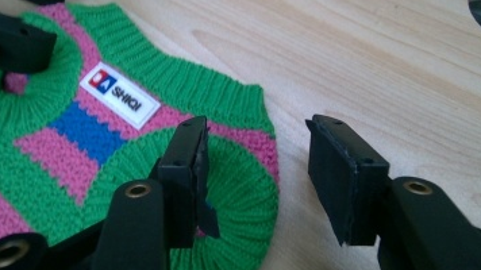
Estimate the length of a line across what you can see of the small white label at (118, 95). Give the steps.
Actual size ≈ 1.4 cm
Edge pixels: (110, 107), (129, 81)
Size in pixels = sqrt((129 - 110)^2 + (107 - 81)^2) = 32 px
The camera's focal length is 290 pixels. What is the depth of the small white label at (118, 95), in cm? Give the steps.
Distance from the camera = focal length * actual size / size in pixels = 290 * 1.4 / 32 = 12.7 cm
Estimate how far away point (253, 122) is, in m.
0.12
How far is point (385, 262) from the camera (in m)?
0.07
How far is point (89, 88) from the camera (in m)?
0.13
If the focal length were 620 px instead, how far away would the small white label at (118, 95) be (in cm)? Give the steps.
Distance from the camera = focal length * actual size / size in pixels = 620 * 1.4 / 32 = 27.1 cm
